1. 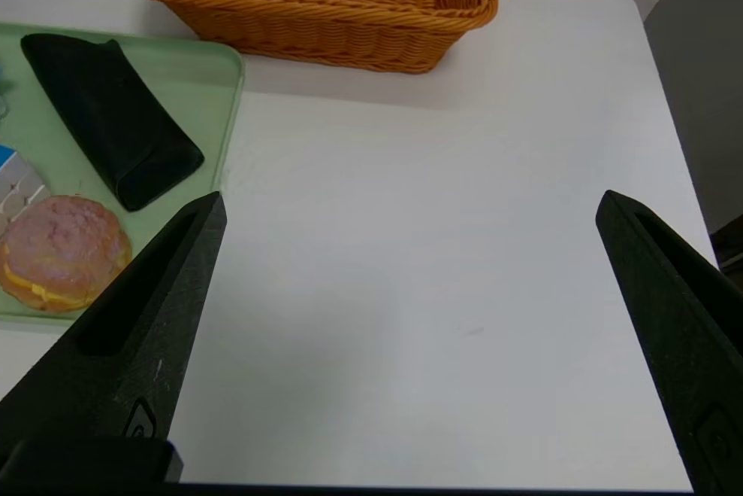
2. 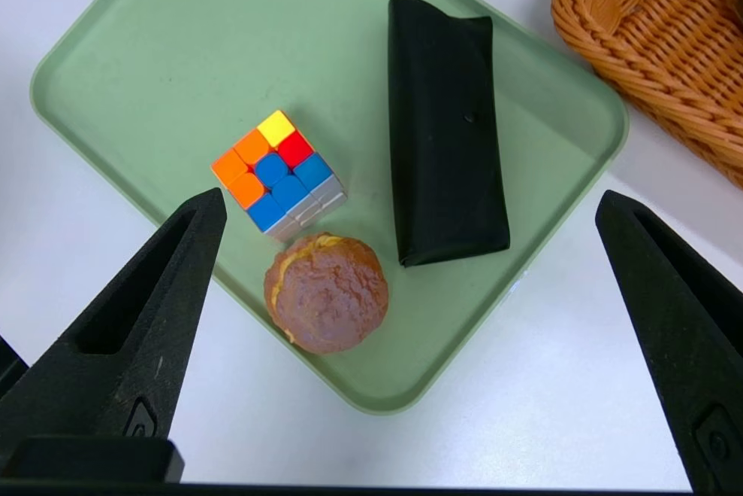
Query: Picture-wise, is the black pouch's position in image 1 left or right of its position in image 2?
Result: Left
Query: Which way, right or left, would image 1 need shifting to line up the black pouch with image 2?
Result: Right
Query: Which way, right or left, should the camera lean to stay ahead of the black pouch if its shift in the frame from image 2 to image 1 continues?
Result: Left
